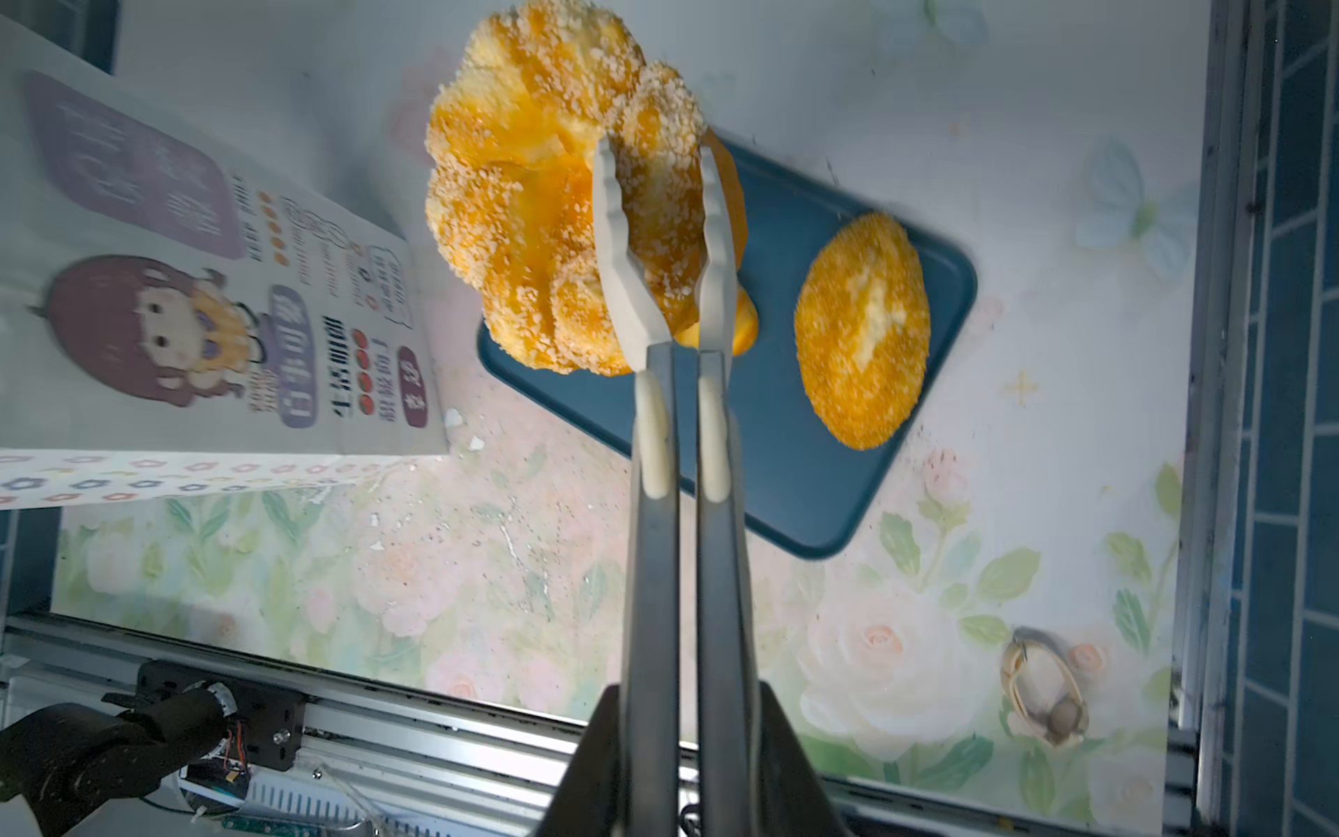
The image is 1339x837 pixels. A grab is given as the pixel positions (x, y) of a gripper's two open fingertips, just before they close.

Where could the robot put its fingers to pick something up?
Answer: [[996, 709], [1078, 665]]

